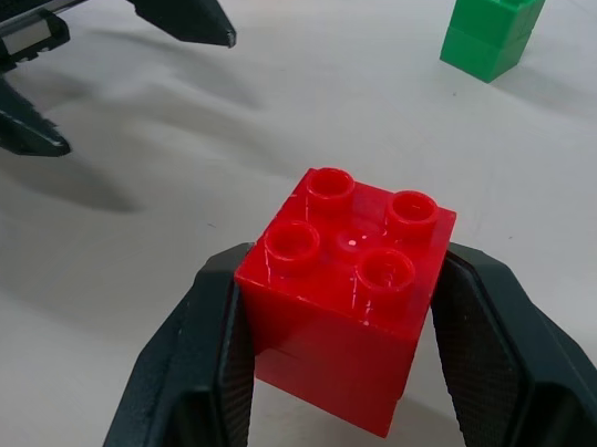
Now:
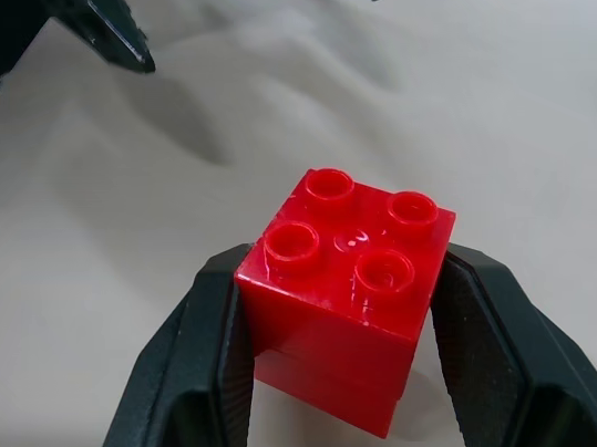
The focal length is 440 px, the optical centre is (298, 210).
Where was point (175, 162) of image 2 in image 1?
[83, 222]
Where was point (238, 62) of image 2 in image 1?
[114, 118]
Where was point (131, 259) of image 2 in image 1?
[69, 321]
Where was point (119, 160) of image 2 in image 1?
[22, 237]
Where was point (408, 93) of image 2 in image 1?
[276, 108]
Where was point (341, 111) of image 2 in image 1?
[224, 137]
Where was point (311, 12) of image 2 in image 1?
[168, 60]
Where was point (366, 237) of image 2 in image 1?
moved
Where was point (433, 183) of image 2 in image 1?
hidden
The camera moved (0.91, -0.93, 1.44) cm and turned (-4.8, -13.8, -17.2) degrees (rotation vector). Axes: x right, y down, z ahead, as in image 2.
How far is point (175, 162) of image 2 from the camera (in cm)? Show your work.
Match in image 1: (83, 222)
Lens distortion: small
Corrected for the turn = (83, 222) rotated by (4.8, 13.8, 17.2) degrees = (211, 142)
Parallax in x = 211 - 175 = 36 px
Pixels from centre = 211 - 298 = -87 px
Depth = (focal length * move right - pixels from centre * move ahead) / parallax = (440 * 0.91 - (-87) * 1.44) / 36 = (400.4 - (-125.28)) / 36 = 525.68 / 36 = 14.6 cm
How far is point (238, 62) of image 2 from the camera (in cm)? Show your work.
Match in image 1: (114, 118)
Lens distortion: small
Corrected for the turn = (114, 118) rotated by (4.8, 13.8, 17.2) degrees = (263, 52)
Parallax in x = 263 - 238 = 25 px
Pixels from centre = 263 - 298 = -35 px
Depth = (focal length * move right - pixels from centre * move ahead) / parallax = (440 * 0.91 - (-35) * 1.44) / 25 = (400.4 - (-50.4)) / 25 = 450.8 / 25 = 18.0 cm
